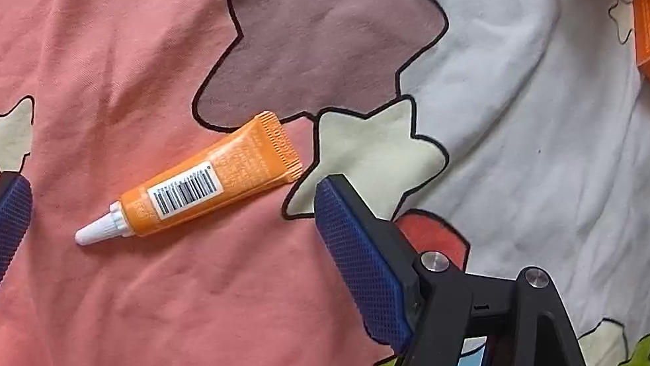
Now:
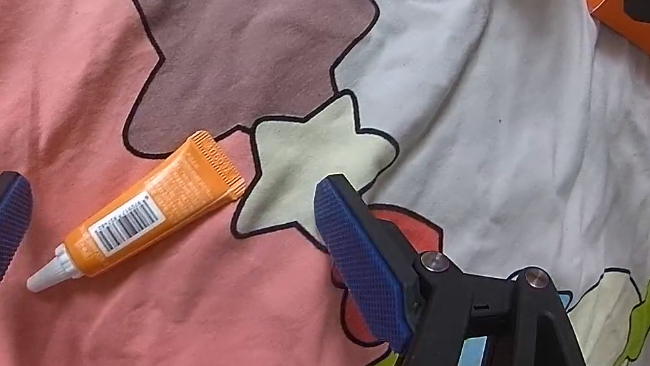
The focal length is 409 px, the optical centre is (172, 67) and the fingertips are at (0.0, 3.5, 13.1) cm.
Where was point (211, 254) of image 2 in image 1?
[258, 230]
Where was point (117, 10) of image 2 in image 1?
out of view
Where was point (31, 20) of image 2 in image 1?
out of view
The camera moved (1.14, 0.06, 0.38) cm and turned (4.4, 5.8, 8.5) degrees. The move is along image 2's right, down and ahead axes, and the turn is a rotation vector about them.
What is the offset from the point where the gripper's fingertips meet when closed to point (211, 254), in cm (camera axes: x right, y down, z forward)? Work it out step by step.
Match in image 1: (258, 230)
Lens distortion: too large to triangulate
Depth ≈ 11.5 cm
Right of the camera ≈ 1.2 cm
Down from the camera ≈ 5.7 cm
From the fingertips = (right, down, depth) − fingertips = (1.2, 5.7, 11.5) − (0.0, 3.5, 13.1) = (1.2, 2.2, -1.6) cm
If I closed now, would that point be between the fingertips? maybe
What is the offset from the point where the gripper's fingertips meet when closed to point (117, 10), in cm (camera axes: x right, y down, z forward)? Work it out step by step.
Match in image 1: out of view, so can't triangulate
Depth ≈ 14.2 cm
Right of the camera = (x − centre x) × depth / focal length = (117 − 172) × 14.2 / 409 = -1.9 cm
Down from the camera = (y − centre y) × depth / focal length = (10 − 67) × 14.2 / 409 = -2.0 cm
From the fingertips = (right, down, depth) − fingertips = (-1.9, -2.0, 14.2) − (0.0, 3.5, 13.1) = (-1.9, -5.5, 1.1) cm
If I closed now, would that point be between the fingertips? no
